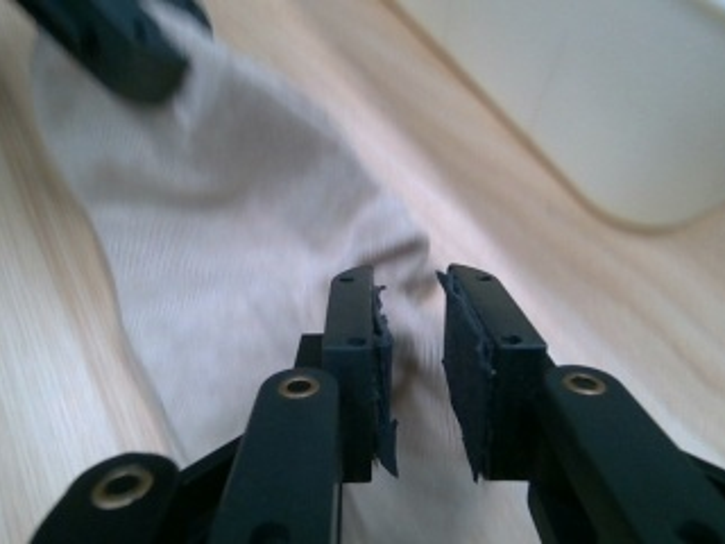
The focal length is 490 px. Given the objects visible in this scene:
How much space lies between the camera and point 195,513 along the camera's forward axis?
0.200 feet

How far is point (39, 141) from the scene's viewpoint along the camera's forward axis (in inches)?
7.03

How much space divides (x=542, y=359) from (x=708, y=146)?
97 millimetres

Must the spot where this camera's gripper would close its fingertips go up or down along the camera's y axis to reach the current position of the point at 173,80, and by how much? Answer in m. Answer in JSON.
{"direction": "up", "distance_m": 0.044}

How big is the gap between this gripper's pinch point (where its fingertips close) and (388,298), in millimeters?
27

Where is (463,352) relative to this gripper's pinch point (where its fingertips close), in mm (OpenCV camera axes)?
(8, 8, -24)

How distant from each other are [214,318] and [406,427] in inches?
2.27

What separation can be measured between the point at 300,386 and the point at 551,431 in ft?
0.115

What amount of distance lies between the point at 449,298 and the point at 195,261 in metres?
0.081

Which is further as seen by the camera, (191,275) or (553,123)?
(553,123)

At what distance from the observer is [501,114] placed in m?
0.195

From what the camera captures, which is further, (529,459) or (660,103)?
(660,103)

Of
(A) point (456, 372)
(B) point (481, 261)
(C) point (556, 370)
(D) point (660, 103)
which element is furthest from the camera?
(B) point (481, 261)

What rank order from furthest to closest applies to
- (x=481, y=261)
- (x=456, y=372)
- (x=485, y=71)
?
(x=485, y=71) → (x=481, y=261) → (x=456, y=372)

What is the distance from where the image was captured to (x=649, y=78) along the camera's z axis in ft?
0.418

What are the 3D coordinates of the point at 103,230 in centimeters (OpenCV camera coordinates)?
(-7.9, -1.3, 15.1)

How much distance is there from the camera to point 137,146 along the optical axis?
0.140 m

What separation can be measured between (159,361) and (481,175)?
123 mm

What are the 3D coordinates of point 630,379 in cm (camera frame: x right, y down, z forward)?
(7.7, 3.1, 14.0)

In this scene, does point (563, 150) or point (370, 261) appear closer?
point (370, 261)

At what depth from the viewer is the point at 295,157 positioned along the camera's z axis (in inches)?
5.55

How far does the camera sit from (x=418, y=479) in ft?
0.401

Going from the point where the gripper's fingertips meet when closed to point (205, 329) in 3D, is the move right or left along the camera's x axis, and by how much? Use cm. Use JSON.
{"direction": "left", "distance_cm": 5.1}

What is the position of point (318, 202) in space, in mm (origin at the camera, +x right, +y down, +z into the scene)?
(-13, -21, 151)

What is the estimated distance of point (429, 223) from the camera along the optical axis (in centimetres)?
16.6

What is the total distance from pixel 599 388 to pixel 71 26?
10.9 centimetres

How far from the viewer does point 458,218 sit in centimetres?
16.7
